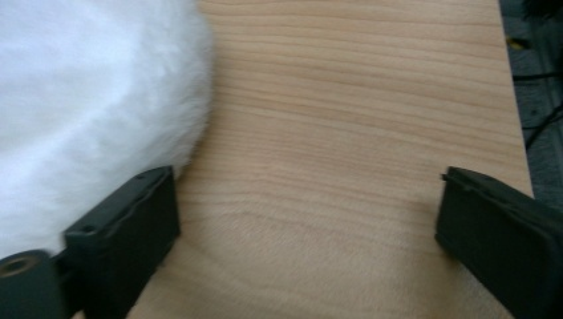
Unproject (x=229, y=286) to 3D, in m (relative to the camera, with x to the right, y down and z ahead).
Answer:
(-0.016, 0.040, 0.091)

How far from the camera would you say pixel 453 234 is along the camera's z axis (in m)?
0.077

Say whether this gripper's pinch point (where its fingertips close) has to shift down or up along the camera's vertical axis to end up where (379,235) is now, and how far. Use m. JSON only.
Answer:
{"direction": "down", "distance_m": 0.019}

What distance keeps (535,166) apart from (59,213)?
1078mm

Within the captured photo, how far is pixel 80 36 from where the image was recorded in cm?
11.9

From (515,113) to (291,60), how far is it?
0.314 ft

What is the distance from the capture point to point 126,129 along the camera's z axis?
9.3 cm

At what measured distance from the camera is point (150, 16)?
115 millimetres

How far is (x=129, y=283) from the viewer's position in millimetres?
61

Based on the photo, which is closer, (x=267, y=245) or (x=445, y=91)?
(x=267, y=245)

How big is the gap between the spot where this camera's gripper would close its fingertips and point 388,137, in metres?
0.036

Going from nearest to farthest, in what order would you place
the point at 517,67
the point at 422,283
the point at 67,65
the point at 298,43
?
the point at 422,283 → the point at 67,65 → the point at 298,43 → the point at 517,67

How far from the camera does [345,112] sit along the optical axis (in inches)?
4.69

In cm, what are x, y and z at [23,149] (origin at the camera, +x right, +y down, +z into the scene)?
(-8.8, -0.3, 9.7)

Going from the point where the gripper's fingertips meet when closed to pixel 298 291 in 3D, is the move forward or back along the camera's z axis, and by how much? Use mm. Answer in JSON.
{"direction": "back", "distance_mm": 23}

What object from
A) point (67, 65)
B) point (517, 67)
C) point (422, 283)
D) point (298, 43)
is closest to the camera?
point (422, 283)

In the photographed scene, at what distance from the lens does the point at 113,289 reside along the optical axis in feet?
0.186

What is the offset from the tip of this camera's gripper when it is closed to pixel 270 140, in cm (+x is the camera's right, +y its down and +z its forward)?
(-1.3, -1.4, 0.2)

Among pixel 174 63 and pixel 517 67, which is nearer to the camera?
pixel 174 63

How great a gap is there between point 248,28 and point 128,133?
3.27 inches

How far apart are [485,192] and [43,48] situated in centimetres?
16.3

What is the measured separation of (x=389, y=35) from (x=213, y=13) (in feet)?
0.295

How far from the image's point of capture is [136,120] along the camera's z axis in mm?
94

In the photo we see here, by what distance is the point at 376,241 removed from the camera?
0.095 m

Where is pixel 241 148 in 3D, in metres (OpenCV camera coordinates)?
(-0.016, -0.004, 0.113)
